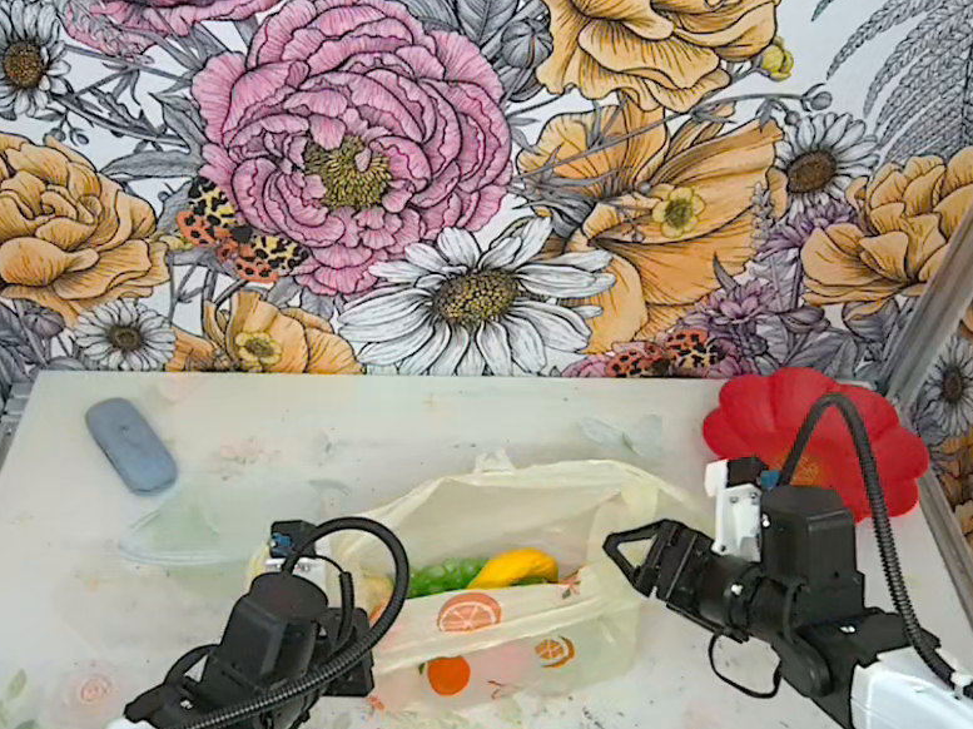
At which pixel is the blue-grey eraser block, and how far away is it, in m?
(133, 450), 1.130 m
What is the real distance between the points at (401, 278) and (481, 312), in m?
0.12
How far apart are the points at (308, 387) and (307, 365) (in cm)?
3.3
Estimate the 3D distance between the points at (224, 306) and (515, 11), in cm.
48.4
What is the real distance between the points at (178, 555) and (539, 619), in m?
0.45
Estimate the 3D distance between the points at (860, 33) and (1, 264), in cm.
96.7
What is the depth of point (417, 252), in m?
1.13
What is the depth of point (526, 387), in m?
1.26
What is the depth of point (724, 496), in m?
0.81
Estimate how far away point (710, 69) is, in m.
0.96
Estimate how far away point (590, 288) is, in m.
1.16
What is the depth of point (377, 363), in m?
1.27
